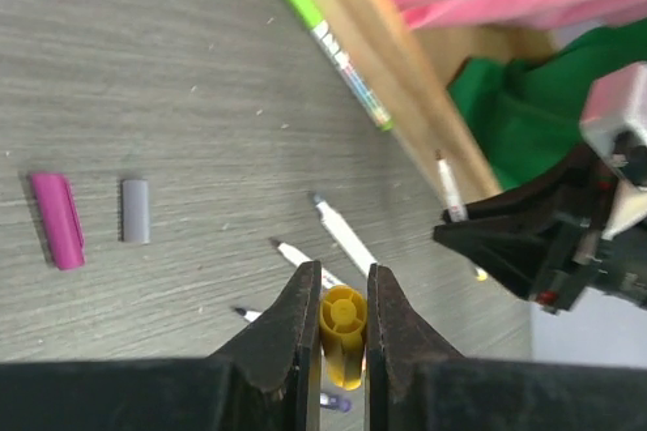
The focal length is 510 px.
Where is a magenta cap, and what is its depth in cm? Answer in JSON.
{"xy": [51, 188], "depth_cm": 21.1}
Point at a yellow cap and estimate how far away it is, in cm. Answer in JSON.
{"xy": [341, 306], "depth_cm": 12.0}
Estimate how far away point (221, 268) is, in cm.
28.9
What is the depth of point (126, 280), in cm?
24.7
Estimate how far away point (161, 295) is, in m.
0.26
